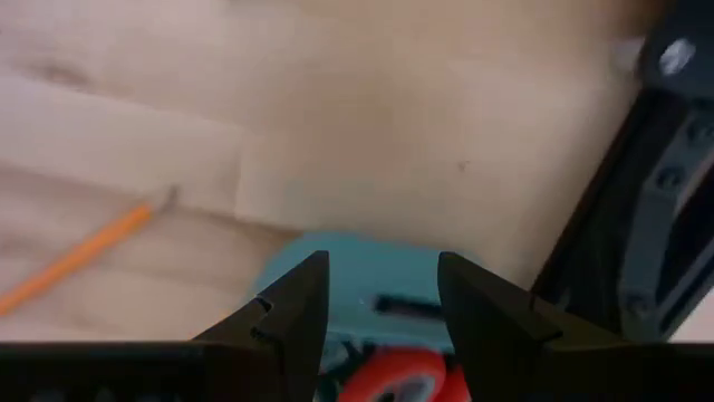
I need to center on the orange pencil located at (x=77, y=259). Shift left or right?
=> Left, judging by the image.
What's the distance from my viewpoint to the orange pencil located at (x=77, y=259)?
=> 184 mm from the camera.
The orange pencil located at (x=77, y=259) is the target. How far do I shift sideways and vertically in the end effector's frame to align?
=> Move the gripper 152 mm left and 36 mm down.
